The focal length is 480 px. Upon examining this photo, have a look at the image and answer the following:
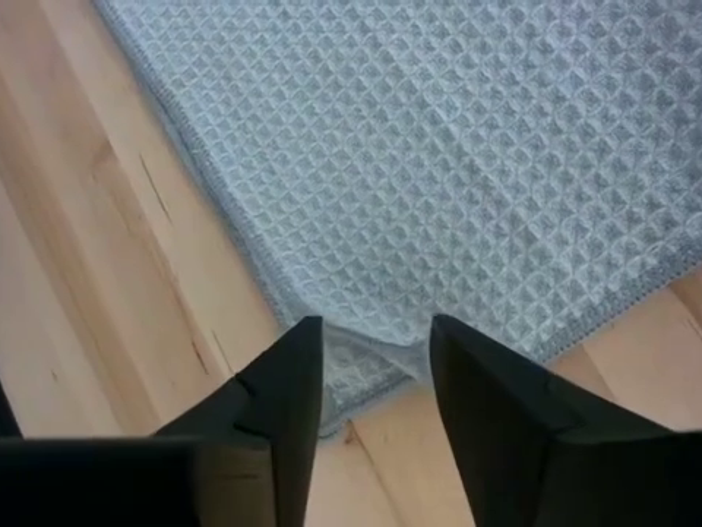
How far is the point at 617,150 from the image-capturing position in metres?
0.15

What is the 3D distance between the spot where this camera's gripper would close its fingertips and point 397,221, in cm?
7.5

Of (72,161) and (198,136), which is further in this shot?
(72,161)

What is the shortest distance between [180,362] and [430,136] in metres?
0.14

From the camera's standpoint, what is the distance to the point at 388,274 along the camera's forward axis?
0.583 ft

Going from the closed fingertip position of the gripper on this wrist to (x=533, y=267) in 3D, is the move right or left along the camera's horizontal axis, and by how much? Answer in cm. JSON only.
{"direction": "right", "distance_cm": 5.3}

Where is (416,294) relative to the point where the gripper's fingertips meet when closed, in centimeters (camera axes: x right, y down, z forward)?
(1.6, -0.7, 6.5)

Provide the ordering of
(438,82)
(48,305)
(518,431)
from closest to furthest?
1. (518,431)
2. (438,82)
3. (48,305)

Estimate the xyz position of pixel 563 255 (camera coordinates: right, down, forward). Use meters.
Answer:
(0.069, -0.003, 0.157)

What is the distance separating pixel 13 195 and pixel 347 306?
198 millimetres

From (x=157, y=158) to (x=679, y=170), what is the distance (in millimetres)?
201

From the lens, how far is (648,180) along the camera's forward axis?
0.15m

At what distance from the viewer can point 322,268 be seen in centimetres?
18.6

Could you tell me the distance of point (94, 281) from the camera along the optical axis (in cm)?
23.1

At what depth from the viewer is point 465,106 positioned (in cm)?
16.5

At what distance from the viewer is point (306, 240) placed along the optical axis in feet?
0.62

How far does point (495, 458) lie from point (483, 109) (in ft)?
0.41

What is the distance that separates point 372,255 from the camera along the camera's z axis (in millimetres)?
179

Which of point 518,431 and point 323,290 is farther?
point 323,290

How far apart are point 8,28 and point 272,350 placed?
271mm

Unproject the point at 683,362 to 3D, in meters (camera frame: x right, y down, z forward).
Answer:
(0.102, 0.030, 0.147)

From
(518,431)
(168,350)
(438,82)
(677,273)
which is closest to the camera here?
(518,431)

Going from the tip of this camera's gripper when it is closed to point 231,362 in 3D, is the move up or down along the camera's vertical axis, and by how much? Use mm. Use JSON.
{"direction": "down", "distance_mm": 24}

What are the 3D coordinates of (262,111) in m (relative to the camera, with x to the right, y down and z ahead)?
(-0.036, -0.062, 0.193)

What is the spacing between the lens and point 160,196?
0.21 m

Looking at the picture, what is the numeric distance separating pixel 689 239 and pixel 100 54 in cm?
25.4

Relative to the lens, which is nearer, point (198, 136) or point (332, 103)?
point (332, 103)
